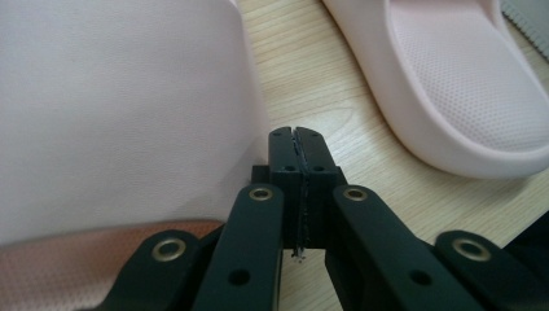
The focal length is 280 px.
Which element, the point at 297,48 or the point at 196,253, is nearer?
the point at 196,253

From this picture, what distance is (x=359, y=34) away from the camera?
6.83 inches

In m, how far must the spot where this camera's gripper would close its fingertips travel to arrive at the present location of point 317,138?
0.01

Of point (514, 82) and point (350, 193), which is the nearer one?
point (350, 193)

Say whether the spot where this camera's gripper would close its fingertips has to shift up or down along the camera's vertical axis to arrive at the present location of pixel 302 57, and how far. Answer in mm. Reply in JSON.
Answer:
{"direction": "up", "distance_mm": 59}

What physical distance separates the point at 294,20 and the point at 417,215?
150 mm

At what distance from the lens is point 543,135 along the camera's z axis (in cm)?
13.4

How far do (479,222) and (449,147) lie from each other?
0.04 meters

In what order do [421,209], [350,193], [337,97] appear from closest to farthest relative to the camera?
[350,193] < [421,209] < [337,97]

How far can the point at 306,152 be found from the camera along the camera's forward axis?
0.10 metres

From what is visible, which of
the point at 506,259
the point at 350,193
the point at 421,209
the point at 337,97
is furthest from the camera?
the point at 337,97

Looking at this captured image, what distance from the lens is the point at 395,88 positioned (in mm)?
150

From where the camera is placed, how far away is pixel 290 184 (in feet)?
0.28

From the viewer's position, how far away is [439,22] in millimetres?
171

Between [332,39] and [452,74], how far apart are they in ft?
0.26

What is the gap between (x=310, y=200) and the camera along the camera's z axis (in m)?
0.08

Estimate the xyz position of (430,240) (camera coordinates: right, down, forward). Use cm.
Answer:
(7.4, 4.0, 13.3)

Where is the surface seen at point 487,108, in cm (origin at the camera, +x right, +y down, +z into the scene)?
(10.5, -2.4, 13.8)

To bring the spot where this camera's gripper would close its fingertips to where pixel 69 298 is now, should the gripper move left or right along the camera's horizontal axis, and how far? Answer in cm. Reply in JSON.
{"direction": "left", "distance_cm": 7.4}

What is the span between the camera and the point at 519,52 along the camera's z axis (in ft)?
0.53

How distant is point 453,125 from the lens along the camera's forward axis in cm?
13.6

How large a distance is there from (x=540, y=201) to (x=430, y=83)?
9.1cm

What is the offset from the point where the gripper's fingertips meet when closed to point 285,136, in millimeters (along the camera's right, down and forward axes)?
(0, -3, 5)

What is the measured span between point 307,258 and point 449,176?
93 mm

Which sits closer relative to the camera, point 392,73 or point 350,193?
point 350,193

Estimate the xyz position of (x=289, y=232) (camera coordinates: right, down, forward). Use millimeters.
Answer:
(4, 23, 85)

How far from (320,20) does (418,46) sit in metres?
0.07
